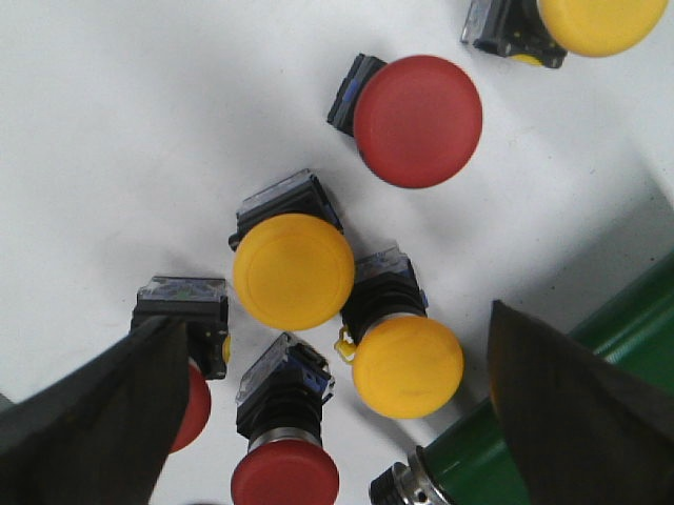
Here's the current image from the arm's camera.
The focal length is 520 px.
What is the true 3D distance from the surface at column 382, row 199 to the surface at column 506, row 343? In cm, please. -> around 13.3 cm
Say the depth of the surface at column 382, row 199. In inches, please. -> around 9.2 in
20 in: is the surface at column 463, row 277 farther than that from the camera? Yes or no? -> no
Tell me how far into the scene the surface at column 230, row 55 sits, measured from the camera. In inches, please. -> around 8.3 in
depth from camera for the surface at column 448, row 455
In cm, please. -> around 19.9 cm
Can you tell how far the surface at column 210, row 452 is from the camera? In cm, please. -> around 26.4 cm
